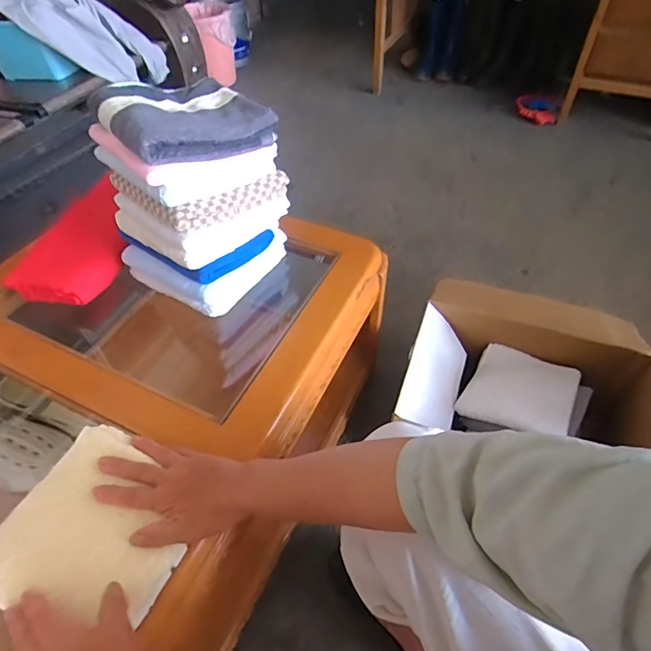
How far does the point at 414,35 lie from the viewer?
2.168 metres

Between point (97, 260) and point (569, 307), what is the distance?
83.3cm

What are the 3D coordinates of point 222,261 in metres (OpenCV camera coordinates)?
(-0.144, -0.090, 0.627)

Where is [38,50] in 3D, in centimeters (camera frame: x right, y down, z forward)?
(-82.5, -79.1, 128.8)

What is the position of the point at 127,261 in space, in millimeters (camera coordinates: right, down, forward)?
(-303, -99, 688)

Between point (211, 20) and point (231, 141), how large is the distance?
5.849 feet

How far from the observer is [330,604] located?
73.3cm

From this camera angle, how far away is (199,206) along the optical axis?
55.9 cm

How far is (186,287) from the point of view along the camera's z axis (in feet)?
2.072

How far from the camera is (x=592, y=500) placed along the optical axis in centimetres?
21.9

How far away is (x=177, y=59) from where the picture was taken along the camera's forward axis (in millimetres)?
1523

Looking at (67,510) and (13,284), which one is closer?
(67,510)

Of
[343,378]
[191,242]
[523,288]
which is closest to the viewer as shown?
[191,242]

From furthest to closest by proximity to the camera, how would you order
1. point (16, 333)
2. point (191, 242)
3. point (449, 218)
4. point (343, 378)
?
point (449, 218)
point (343, 378)
point (16, 333)
point (191, 242)

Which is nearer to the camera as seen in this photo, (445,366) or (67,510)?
(67,510)

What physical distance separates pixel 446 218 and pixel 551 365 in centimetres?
71.5

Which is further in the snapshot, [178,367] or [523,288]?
[523,288]

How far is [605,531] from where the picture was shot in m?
0.205

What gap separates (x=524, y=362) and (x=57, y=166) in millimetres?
1384

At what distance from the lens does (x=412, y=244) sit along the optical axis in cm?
136.0

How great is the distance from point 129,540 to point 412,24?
2.435 m

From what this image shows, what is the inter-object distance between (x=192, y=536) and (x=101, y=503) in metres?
0.110

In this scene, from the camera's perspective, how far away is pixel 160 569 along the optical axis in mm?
420
